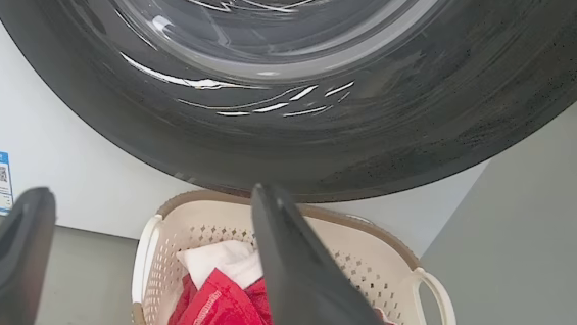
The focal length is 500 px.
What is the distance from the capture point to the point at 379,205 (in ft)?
1.999

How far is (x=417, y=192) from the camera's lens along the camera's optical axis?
594 millimetres

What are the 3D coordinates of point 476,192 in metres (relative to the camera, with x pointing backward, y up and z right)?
(-0.995, -0.053, 0.324)

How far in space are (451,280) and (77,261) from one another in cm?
53.6

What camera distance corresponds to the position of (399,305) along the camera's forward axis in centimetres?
59.7

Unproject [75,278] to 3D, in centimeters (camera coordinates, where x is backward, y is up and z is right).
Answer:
(-55.9, -14.1, -25.1)

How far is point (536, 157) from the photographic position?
3.928ft

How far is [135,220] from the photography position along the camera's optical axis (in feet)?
1.985

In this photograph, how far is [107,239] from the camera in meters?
0.618

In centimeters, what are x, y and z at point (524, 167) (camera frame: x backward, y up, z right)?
(-114.8, -0.8, 46.3)

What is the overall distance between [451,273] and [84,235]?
536 millimetres

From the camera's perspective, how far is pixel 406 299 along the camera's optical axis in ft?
1.936

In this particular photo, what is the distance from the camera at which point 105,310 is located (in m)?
0.548

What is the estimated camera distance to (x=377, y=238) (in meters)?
0.609
